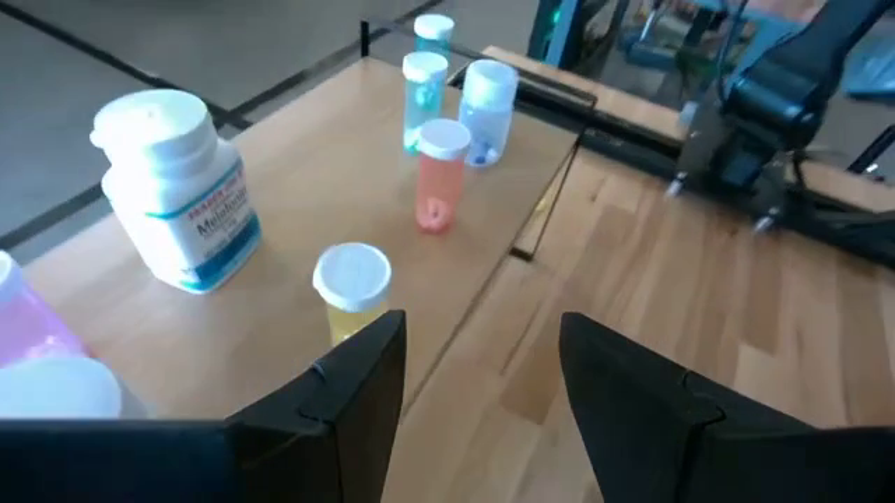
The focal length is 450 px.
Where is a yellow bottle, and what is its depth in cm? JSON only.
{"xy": [354, 285], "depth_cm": 16.0}
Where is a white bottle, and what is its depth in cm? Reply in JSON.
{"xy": [176, 189], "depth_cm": 17.6}
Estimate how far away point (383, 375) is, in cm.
7.8
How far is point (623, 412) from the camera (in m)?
0.078
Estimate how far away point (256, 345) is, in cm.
20.5
